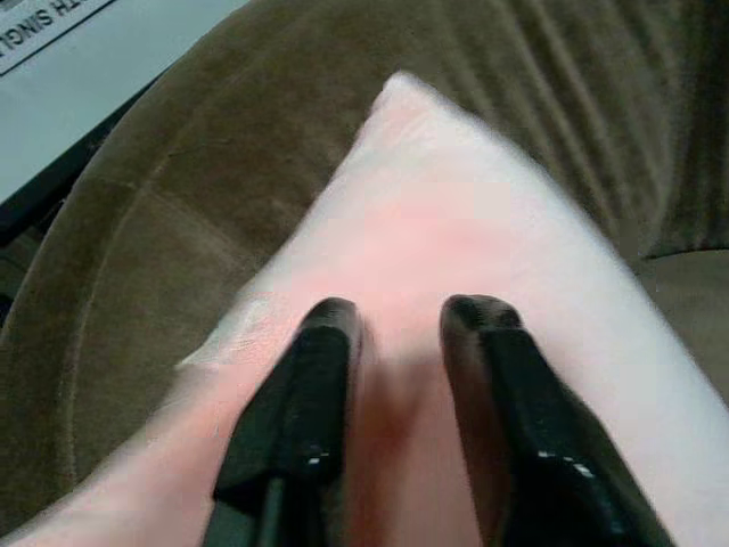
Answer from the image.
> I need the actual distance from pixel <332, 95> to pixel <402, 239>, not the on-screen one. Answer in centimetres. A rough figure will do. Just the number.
23
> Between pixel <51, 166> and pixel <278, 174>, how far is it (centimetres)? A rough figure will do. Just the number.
18
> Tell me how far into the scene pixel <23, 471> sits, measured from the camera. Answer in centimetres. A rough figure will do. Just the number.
25
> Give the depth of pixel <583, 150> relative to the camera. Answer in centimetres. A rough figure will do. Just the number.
39
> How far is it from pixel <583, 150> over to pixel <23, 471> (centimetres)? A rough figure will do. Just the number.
44
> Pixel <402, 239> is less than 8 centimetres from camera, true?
No
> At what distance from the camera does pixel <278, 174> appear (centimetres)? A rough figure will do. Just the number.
34
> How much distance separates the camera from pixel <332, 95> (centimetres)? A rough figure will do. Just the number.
35
